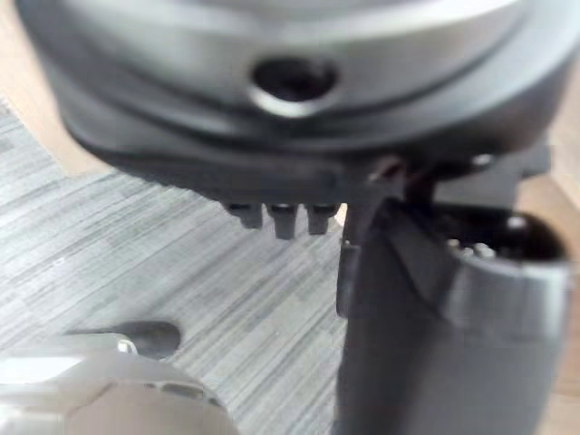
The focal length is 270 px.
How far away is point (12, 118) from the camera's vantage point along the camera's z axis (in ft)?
1.728

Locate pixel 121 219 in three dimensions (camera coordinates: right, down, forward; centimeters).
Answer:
(-36.4, -3.0, 54.7)

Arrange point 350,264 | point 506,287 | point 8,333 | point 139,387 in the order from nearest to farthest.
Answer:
point 506,287, point 350,264, point 139,387, point 8,333

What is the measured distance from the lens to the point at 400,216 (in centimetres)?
5.0

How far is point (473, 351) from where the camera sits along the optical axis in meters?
0.040

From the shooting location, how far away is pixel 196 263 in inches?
22.61

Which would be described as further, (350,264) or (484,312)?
(350,264)

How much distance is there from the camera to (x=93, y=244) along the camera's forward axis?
1.712ft

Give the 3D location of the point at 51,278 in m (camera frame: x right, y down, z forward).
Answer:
(-0.454, 0.078, 0.488)

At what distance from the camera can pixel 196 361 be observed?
53.3 cm

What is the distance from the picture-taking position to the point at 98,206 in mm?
540

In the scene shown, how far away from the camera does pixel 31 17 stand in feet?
0.214

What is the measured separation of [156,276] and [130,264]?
0.054 metres

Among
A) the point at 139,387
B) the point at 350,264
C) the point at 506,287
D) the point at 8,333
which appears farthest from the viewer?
the point at 8,333

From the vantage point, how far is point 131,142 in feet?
0.174

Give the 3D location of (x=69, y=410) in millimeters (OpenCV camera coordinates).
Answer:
(-83, 62, 95)

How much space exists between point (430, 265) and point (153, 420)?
120 mm

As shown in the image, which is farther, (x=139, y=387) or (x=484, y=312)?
(x=139, y=387)

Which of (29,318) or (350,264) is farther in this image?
(29,318)

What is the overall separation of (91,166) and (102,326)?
304 millimetres

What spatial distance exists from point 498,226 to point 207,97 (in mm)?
60

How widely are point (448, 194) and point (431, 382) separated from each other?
0.110 ft

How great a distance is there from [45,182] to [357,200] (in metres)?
0.691
